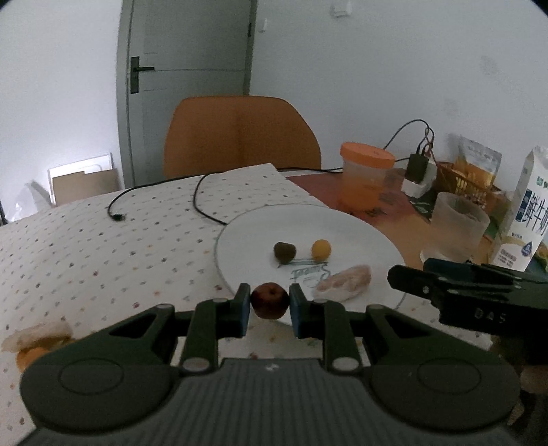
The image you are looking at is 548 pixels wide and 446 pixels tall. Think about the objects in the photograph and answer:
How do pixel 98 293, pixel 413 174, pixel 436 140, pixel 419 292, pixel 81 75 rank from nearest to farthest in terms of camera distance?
pixel 419 292 < pixel 98 293 < pixel 413 174 < pixel 436 140 < pixel 81 75

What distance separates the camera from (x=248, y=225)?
0.303 meters

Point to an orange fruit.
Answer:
(31, 357)

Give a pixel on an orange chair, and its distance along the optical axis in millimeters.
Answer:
(240, 136), 716 millimeters

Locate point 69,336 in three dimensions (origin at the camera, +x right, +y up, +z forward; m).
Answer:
(-0.168, -0.088, 0.146)

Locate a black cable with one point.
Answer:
(195,201)

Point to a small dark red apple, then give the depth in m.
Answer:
(270, 304), 0.136 m

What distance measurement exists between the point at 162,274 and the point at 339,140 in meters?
0.976

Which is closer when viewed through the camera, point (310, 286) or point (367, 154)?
point (310, 286)

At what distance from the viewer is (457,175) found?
50.8cm

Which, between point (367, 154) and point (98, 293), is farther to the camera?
point (367, 154)

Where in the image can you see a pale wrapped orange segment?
(344, 279)

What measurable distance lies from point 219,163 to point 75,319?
0.563 meters

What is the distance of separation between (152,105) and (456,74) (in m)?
1.532

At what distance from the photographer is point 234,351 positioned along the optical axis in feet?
0.633

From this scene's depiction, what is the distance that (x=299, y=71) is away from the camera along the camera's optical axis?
1.117 m

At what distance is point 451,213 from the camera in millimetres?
256

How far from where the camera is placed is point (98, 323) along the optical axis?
0.621ft

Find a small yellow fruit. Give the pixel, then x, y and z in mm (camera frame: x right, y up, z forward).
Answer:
[321,249], at (57, -23, 291)

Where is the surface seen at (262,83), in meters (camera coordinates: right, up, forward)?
(-0.059, 0.912, 1.409)

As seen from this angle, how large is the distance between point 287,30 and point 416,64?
818mm

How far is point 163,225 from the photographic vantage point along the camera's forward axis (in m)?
0.339

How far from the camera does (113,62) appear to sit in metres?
1.031
